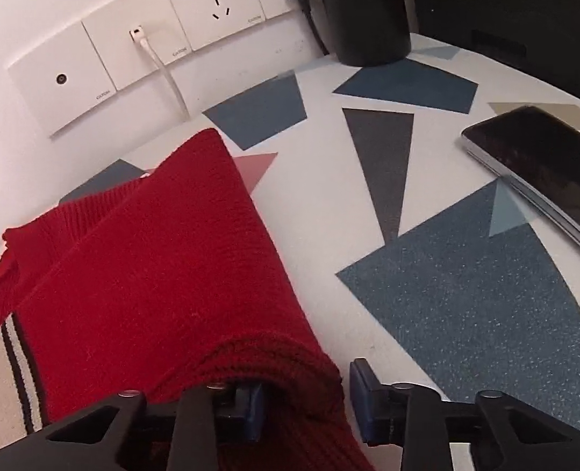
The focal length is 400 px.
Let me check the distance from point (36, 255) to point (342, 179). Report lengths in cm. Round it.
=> 23
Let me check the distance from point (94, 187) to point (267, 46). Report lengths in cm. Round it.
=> 22
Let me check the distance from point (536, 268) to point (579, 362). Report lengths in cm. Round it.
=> 5
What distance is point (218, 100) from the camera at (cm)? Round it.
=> 39
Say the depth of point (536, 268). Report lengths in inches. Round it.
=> 6
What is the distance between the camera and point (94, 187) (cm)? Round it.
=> 35
